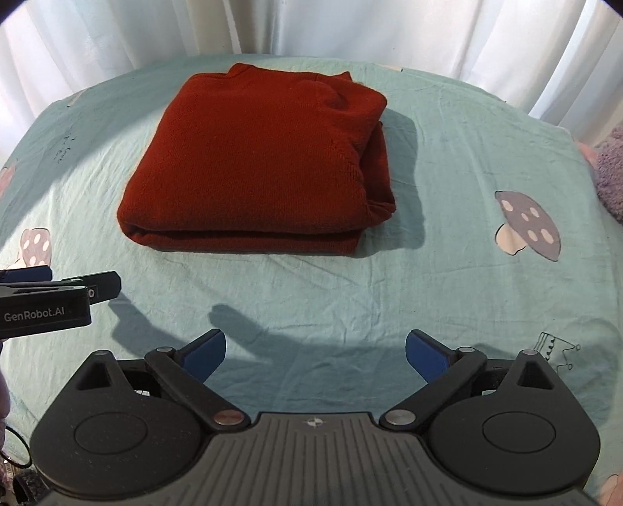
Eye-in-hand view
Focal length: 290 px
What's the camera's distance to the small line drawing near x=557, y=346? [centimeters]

About 19.7 centimeters.

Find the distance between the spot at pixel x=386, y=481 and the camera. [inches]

About 1.5 inches.

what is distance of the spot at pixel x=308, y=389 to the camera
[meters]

About 0.195 meters.

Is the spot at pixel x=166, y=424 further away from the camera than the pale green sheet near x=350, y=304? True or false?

False.

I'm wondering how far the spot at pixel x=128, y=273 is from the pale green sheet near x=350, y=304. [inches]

About 8.0 inches.

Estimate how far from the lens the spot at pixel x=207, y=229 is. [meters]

About 0.214 meters.

